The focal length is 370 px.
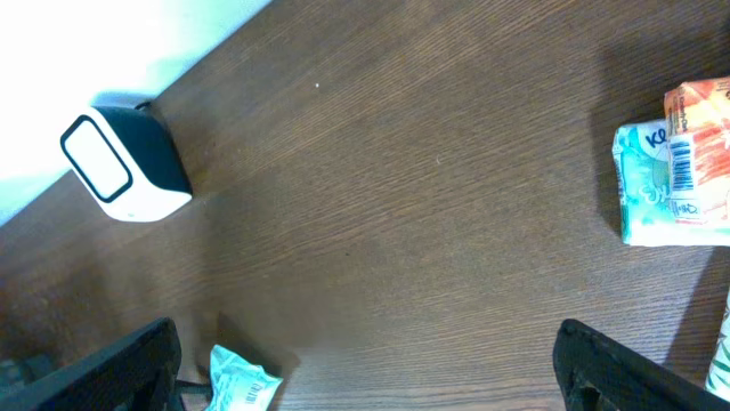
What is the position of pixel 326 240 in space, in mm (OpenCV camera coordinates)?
(-34, 35, 360)

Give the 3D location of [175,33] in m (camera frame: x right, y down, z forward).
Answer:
(-0.186, -0.170, 0.366)

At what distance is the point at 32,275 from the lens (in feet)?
2.17

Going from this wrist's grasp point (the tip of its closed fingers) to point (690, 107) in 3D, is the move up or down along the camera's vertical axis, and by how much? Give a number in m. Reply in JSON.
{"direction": "up", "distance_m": 0.084}

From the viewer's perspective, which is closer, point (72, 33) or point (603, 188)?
point (603, 188)

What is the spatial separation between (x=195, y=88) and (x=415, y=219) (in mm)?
303

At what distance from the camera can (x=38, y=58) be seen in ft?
1.11

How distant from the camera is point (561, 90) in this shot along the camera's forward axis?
10.18 inches

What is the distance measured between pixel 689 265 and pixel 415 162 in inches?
7.72

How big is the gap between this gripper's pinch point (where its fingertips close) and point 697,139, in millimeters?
207

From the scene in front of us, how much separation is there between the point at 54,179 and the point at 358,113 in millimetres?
553

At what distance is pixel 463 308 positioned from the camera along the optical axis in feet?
0.99

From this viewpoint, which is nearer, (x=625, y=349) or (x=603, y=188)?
(x=625, y=349)

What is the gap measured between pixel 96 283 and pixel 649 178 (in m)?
0.69

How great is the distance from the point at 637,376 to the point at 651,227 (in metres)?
0.20

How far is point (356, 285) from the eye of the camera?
34.9 centimetres

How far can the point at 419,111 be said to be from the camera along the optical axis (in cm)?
30.7

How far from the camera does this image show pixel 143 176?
0.38m

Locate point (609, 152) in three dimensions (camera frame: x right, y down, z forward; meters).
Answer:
(0.168, -0.035, 0.249)

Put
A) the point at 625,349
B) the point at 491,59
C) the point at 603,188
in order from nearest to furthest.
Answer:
the point at 625,349 < the point at 603,188 < the point at 491,59

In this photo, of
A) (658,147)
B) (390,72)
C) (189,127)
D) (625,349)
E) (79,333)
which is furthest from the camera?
(79,333)

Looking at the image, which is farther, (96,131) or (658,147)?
(96,131)

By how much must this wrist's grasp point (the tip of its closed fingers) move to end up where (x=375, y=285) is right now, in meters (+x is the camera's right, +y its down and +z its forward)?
(0.013, 0.040, 0.245)

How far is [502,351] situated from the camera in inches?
11.49

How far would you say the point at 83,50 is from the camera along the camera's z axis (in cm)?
34.7

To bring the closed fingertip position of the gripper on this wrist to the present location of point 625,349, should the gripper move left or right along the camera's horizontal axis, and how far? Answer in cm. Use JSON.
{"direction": "right", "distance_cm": 5.4}

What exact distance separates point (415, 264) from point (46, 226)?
657 millimetres
